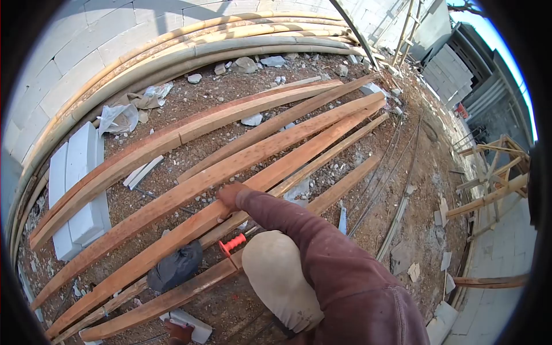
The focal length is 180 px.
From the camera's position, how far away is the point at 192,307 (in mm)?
525

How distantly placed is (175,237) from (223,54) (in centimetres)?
99.5

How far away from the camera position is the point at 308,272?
27.1 cm

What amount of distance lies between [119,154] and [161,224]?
0.33m

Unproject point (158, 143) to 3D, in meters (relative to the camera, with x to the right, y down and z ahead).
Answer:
(-0.405, -0.151, 0.524)

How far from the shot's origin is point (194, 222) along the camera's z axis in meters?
0.53

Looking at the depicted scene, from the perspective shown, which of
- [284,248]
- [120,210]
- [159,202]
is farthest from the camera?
[120,210]

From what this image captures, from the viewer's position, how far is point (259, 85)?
93.0 centimetres

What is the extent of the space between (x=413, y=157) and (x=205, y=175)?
4.950 ft

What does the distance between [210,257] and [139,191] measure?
43.1 centimetres

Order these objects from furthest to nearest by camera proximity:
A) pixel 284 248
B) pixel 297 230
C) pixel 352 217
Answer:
pixel 352 217 → pixel 297 230 → pixel 284 248

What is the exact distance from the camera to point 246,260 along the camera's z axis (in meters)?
0.31

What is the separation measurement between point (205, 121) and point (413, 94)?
278.2 centimetres

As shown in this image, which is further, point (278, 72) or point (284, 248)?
point (278, 72)

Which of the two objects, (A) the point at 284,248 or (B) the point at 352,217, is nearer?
(A) the point at 284,248

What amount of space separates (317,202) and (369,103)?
2.416ft

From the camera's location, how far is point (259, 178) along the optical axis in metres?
0.62

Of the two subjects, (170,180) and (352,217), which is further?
(352,217)

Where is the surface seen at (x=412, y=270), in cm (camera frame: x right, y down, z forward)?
(89.0, 53.9, 75.8)

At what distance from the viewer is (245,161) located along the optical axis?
1.969 ft

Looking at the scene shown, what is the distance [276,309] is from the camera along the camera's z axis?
30.1cm

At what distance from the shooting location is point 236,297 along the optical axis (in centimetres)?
57.3

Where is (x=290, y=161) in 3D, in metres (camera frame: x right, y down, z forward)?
(0.069, -0.093, 0.672)
